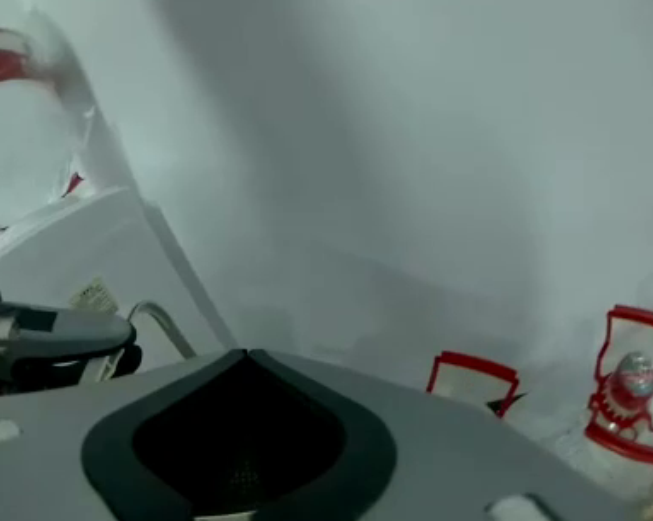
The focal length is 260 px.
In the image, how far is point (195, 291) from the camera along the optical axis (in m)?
0.43

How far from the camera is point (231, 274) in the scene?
42.0cm

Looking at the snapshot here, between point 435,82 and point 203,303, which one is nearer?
point 435,82

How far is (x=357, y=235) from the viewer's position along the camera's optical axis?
1.168 feet

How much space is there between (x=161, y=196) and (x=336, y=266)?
11.73 inches

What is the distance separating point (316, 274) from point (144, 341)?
280mm

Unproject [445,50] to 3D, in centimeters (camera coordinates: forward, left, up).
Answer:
(22.1, -13.9, 21.2)

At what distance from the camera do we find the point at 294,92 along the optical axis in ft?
0.84

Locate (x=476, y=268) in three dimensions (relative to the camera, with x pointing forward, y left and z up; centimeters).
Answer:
(36.8, -21.7, -1.4)

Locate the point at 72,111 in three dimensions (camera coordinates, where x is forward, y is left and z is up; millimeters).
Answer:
(225, 370, 223)

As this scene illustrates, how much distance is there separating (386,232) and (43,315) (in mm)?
365

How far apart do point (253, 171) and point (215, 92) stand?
0.11 metres

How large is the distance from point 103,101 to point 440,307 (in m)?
0.62

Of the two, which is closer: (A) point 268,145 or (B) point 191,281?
(A) point 268,145

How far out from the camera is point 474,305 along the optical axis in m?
0.41

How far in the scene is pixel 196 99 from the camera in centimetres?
25.8

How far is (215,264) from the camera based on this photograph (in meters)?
0.41

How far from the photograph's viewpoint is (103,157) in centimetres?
29.0

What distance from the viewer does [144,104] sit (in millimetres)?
259

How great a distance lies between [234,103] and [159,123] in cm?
12.2
